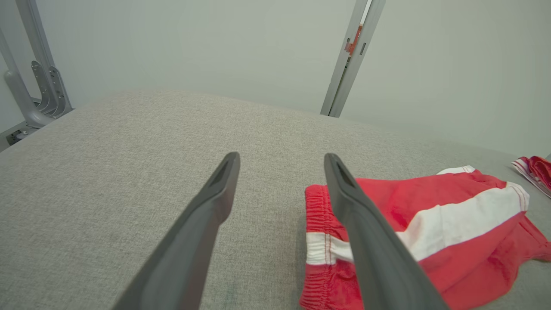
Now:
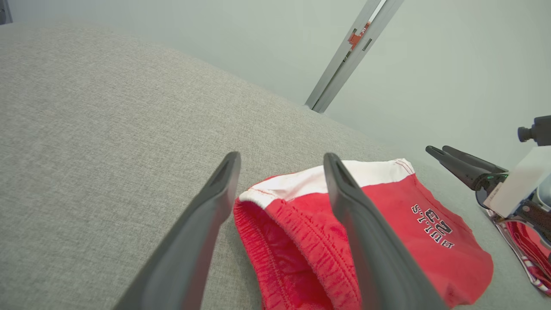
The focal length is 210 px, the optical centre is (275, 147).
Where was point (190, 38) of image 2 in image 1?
[211, 82]
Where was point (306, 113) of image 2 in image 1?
[322, 119]
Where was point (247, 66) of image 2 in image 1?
[262, 93]
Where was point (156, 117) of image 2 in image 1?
[212, 143]
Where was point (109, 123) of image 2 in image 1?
[183, 152]
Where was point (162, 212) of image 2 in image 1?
[235, 201]
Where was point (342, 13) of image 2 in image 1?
[333, 29]
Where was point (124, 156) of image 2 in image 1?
[200, 171]
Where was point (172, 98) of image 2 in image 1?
[218, 128]
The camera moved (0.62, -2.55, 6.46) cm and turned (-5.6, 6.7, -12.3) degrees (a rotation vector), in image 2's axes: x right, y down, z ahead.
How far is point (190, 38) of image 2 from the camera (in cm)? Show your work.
Match in image 1: (211, 82)
Lens distortion: small
Without the rotation = (211, 82) rotated by (5.6, -6.7, 12.3) degrees = (199, 40)
Parallax in x = 199 - 190 = 9 px, too small to triangulate
Depth by eye ≈ 60.3 cm
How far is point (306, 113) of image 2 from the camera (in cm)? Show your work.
Match in image 1: (322, 119)
Lens distortion: small
Without the rotation = (322, 119) rotated by (5.6, -6.7, 12.3) degrees = (304, 107)
Parallax in y = 107 - 113 = -6 px, too small to triangulate
Depth by eye ≈ 37.3 cm
